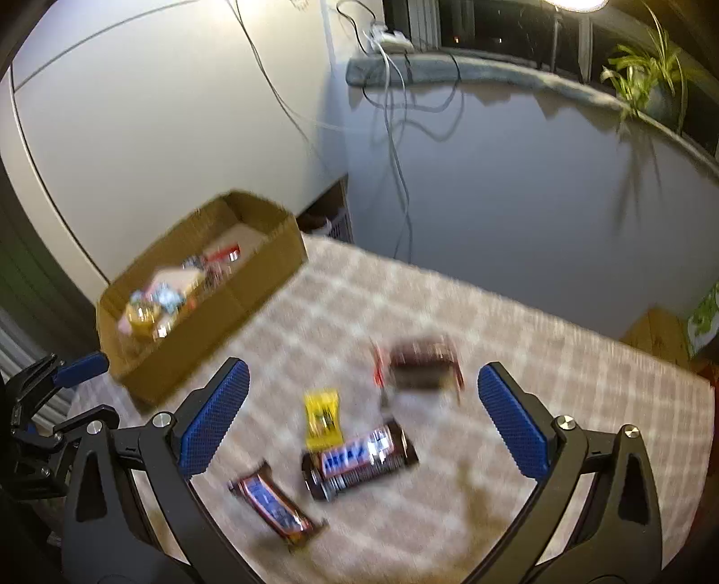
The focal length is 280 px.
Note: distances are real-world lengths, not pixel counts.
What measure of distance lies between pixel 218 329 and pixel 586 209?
69.4 cm

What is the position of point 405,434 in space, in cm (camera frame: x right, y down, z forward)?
(3.4, 10.6, 18.4)

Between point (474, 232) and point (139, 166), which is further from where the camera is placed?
point (474, 232)

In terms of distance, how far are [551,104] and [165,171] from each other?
2.228ft

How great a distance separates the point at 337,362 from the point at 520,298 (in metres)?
0.671

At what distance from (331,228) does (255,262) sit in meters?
0.558

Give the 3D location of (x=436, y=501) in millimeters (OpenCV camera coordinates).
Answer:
(55, 152, 153)

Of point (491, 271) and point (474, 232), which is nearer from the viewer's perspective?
point (474, 232)

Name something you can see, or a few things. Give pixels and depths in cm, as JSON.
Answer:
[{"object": "small yellow packet", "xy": [321, 417], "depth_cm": 19.9}, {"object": "blue-and-white label", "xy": [359, 457], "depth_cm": 16.6}, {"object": "checked tablecloth", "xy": [516, 323], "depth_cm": 23.5}]

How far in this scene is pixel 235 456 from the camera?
186mm

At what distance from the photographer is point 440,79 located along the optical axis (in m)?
0.420

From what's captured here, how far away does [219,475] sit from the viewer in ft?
0.567

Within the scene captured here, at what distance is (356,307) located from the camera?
0.272 m

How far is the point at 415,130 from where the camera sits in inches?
21.47

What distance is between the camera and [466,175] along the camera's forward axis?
55.8 centimetres

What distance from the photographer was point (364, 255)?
0.318 m

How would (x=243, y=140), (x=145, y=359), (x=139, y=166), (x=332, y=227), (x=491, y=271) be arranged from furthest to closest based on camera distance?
(x=332, y=227) → (x=491, y=271) → (x=243, y=140) → (x=139, y=166) → (x=145, y=359)

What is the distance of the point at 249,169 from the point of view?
0.455m
